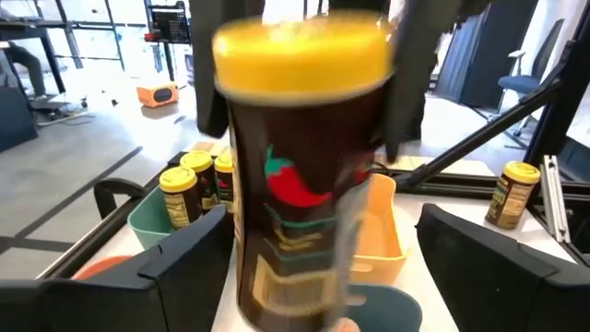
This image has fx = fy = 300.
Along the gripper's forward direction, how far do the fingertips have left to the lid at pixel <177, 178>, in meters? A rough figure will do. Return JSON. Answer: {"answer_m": 0.29}
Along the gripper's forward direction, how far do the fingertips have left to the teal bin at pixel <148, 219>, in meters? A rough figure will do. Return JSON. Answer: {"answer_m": 0.27}
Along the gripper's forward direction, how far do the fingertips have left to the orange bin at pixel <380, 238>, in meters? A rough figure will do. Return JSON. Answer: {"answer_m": 0.31}
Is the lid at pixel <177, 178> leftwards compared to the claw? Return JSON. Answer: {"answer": true}
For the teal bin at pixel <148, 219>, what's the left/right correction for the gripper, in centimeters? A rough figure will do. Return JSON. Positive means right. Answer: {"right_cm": -22}
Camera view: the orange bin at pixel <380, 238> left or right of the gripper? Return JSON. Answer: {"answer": "right"}
